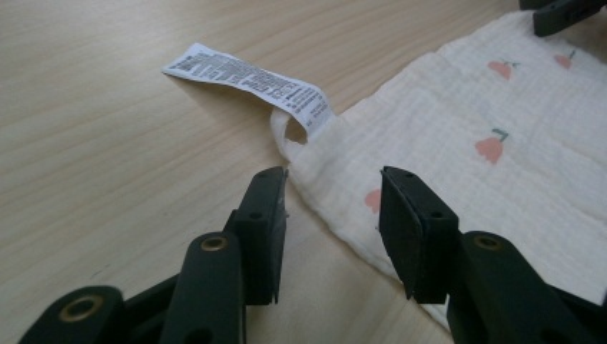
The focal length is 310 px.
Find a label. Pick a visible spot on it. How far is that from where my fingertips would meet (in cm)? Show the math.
Where the fingertips would meet: at (330, 192), depth ≈ 11.4 cm
Label: at (251, 79), depth ≈ 16.0 cm
Ahead = object depth - fingertip depth = 16.0 - 11.4 = 4.6 cm
Right of the fingertips ≈ -3.7 cm
Down from the fingertips ≈ -5.5 cm
Distance = √(ahead² + right² + down²) = √(4.6² + (-3.7)² + (-5.5)²) = 8.1 cm
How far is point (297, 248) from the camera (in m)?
0.127
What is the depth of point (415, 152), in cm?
16.7
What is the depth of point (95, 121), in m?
0.139
